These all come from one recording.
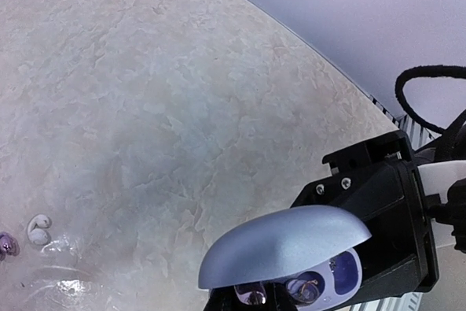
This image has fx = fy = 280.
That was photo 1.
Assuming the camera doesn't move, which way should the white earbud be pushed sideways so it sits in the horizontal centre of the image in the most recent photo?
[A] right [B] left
[A] right
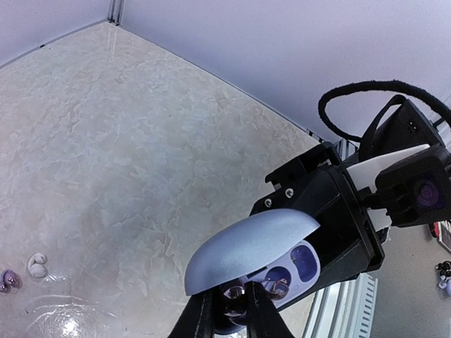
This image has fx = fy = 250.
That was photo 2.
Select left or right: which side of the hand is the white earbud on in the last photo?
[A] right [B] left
[B] left
